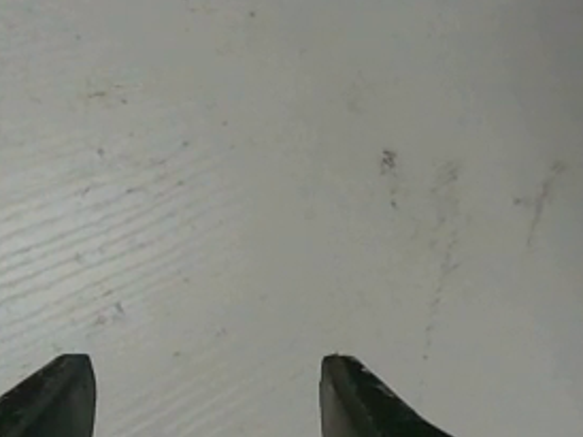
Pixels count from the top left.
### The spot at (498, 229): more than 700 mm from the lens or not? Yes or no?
No.

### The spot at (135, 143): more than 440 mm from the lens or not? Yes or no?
No.

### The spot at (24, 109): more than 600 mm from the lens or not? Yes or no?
No.

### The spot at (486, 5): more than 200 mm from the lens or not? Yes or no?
Yes.

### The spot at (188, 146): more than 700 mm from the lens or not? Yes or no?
No.

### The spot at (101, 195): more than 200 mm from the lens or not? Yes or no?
Yes.

